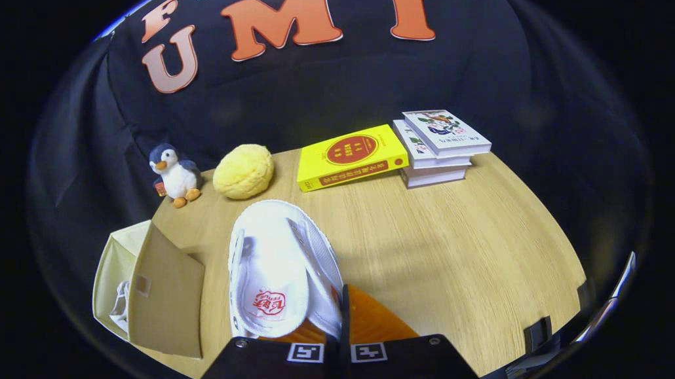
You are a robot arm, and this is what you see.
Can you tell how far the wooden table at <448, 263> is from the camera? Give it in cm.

30.8 cm

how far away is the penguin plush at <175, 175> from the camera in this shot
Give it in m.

0.525 m

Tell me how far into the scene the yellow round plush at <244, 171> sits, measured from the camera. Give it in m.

0.477 m

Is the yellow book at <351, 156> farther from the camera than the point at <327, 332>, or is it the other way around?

the yellow book at <351, 156>

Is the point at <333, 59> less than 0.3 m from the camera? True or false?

false

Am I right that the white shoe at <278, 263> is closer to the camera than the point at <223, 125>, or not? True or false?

true

